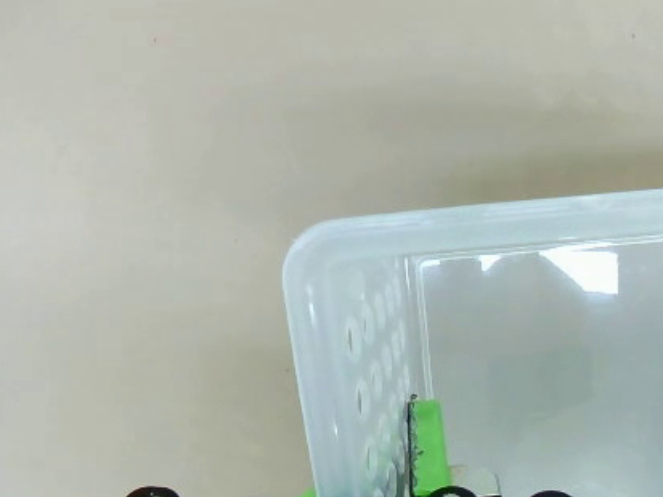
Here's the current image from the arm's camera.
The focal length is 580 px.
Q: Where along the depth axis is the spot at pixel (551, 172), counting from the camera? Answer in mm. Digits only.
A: 193
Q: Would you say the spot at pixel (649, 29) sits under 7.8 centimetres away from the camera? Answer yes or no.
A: no
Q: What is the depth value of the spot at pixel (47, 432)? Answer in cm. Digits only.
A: 25.0
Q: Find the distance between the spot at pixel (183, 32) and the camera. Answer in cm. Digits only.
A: 22.0
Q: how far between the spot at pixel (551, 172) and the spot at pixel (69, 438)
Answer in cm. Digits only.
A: 23.9
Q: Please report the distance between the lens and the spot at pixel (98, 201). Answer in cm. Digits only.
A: 23.4
